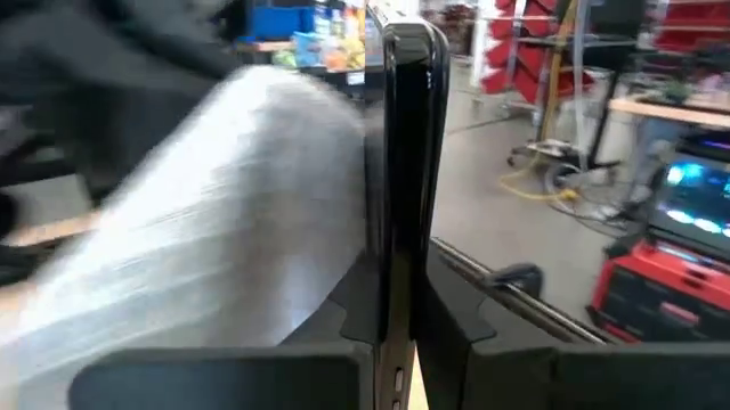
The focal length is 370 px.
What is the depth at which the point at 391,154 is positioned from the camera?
0.254ft

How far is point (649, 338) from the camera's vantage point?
1526 millimetres

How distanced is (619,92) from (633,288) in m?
1.416

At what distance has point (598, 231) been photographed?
246.0 centimetres

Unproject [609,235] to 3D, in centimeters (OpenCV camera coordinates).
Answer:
(166.7, 18.0, 242.9)

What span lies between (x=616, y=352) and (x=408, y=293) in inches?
2.19

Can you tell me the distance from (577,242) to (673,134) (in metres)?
0.782

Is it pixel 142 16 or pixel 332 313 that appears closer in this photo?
pixel 332 313

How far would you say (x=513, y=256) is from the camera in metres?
2.239

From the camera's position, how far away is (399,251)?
8.5 centimetres

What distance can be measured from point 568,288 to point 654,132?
1061mm

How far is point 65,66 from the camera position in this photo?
4.92 inches

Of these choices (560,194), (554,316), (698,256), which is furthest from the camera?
(560,194)

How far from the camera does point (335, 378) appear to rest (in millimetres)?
35

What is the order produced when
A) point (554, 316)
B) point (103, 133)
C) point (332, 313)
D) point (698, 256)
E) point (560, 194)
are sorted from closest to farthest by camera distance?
point (332, 313) < point (103, 133) < point (554, 316) < point (698, 256) < point (560, 194)

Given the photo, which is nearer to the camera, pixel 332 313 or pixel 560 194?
pixel 332 313

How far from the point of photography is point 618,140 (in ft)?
9.363

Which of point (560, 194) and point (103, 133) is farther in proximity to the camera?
point (560, 194)

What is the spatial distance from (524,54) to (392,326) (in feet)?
13.607

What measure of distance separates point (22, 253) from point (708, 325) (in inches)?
78.95

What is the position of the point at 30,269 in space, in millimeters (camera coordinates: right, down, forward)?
(-508, 96, 572)

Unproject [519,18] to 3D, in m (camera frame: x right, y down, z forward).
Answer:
(1.559, -1.817, 3.532)

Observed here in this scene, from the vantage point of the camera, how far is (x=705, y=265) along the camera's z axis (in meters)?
1.452
